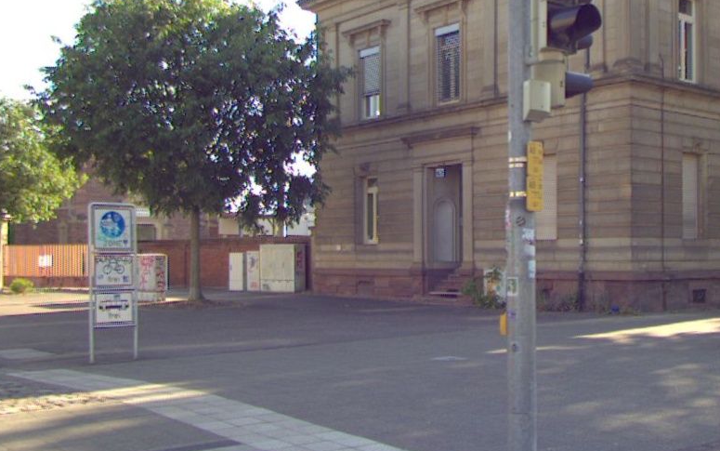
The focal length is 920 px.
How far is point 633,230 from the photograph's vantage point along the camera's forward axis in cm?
2119

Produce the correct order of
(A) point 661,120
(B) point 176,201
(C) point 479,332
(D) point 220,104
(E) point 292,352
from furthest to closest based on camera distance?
1. (B) point 176,201
2. (D) point 220,104
3. (A) point 661,120
4. (C) point 479,332
5. (E) point 292,352

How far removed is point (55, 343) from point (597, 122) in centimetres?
1322

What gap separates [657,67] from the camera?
2177 centimetres

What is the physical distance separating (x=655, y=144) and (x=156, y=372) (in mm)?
14561

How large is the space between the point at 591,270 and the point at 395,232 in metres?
7.64

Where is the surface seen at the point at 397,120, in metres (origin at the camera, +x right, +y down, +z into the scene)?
(1.13, -3.05, 27.91)

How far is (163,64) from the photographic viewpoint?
75.8 ft

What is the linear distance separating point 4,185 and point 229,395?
26462mm

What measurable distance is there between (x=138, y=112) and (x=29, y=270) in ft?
74.8

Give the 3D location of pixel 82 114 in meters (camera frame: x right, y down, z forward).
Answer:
(-7.00, -2.68, 23.77)

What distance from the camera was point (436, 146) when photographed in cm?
2652

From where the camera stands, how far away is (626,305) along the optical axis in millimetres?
20918

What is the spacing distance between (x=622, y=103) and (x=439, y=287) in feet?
26.3

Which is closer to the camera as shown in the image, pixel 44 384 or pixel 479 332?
pixel 44 384

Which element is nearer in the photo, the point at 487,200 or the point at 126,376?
the point at 126,376

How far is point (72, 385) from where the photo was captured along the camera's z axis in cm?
1035

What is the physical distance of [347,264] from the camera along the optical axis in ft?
98.3

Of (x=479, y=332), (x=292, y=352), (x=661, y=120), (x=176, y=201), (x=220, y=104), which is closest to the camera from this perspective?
(x=292, y=352)

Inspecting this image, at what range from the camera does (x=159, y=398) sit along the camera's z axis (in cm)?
910

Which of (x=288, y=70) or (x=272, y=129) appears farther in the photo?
(x=288, y=70)

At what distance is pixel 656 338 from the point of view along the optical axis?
14.7 metres

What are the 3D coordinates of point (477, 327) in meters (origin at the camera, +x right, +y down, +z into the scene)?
(2.23, 1.87, 17.37)
